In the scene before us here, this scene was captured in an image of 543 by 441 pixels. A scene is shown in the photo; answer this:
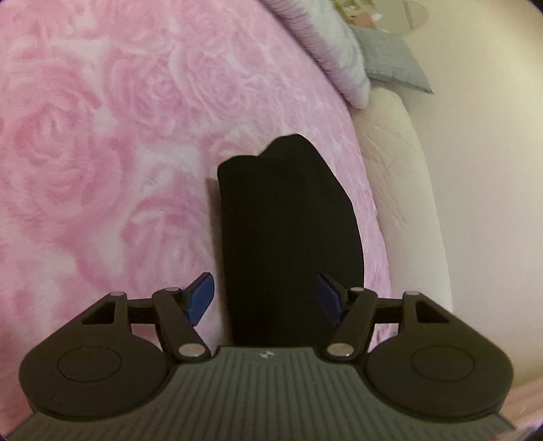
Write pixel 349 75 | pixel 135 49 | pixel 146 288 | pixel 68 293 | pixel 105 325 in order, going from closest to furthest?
pixel 105 325 → pixel 68 293 → pixel 146 288 → pixel 135 49 → pixel 349 75

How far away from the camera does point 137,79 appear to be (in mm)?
182

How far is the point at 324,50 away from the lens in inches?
27.56

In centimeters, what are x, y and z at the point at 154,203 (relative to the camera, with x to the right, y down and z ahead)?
(-8.6, -1.0, 17.8)

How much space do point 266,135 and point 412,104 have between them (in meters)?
1.055

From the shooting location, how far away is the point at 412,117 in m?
1.013

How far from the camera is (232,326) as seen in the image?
0.658ft

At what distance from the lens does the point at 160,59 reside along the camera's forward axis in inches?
8.16

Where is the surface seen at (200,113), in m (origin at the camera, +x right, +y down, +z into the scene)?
(-0.072, -0.110, 0.248)

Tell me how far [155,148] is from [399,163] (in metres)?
0.955

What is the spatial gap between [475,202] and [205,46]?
1.168 metres

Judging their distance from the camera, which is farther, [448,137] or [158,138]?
[448,137]

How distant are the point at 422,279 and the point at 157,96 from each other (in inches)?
38.51

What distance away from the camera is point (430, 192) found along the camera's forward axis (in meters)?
0.883

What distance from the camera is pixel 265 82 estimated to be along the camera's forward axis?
0.400 m

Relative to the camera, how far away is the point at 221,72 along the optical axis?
11.63 inches

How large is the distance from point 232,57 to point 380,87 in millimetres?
908

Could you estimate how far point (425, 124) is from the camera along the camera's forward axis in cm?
97.7

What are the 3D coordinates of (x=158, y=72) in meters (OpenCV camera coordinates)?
(-0.108, -0.143, 0.205)

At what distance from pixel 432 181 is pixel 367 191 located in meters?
0.390

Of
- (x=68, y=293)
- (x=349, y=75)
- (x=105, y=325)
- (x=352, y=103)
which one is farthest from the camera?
(x=352, y=103)

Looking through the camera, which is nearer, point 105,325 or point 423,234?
point 105,325

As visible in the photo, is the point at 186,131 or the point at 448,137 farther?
the point at 448,137
